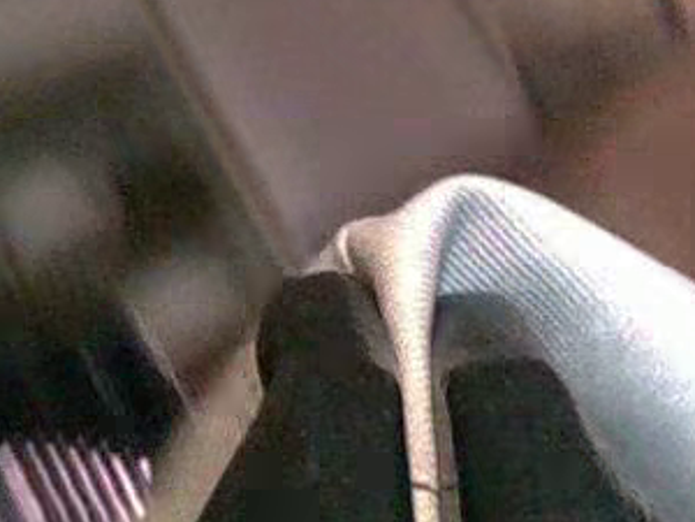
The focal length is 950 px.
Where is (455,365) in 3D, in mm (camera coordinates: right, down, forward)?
(9, 8, 78)

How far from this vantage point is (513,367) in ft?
0.248

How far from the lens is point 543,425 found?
0.070m

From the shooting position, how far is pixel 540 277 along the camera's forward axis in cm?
8.9

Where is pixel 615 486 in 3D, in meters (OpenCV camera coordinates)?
(0.019, 0.016, 0.067)

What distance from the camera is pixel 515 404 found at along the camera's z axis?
0.236 feet

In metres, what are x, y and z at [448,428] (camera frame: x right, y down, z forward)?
(0.008, 0.013, 0.073)

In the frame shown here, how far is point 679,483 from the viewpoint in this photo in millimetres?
89

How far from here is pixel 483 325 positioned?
0.271ft

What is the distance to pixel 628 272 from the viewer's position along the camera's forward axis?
90 mm

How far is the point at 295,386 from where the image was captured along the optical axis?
7.1 cm

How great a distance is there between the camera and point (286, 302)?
82 millimetres
